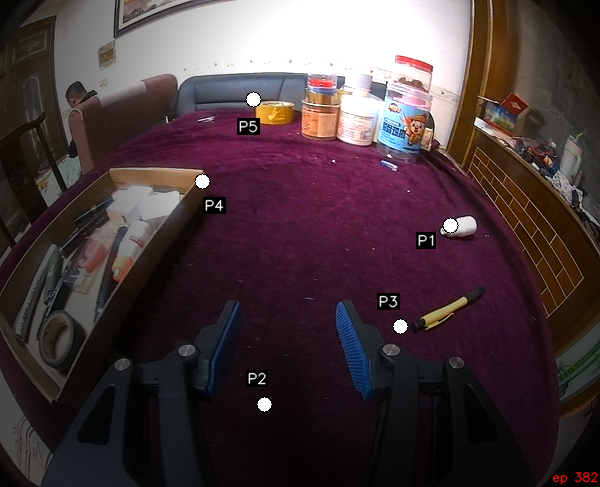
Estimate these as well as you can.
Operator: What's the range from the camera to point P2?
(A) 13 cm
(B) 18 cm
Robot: A
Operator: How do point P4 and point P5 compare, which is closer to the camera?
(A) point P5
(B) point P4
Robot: B
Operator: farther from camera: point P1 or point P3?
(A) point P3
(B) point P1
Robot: B
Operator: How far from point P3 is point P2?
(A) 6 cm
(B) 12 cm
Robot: B
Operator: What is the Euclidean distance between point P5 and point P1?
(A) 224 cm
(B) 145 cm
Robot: B
